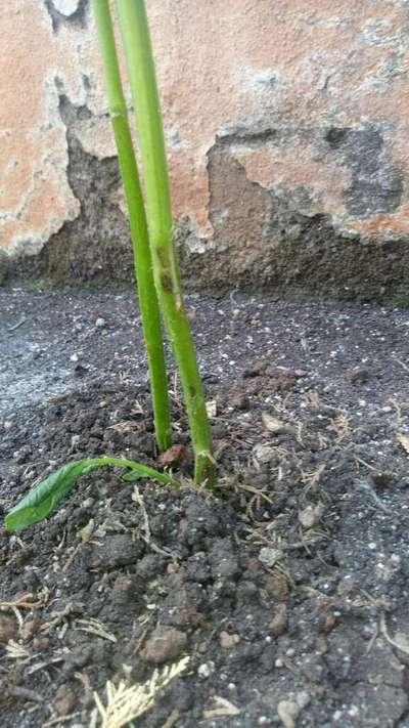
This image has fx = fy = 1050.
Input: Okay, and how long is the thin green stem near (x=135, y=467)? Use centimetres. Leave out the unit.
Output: 4.0
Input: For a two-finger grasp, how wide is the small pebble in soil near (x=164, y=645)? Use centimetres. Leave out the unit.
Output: 1.4
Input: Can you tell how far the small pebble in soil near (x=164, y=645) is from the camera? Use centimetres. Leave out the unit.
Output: 42.8
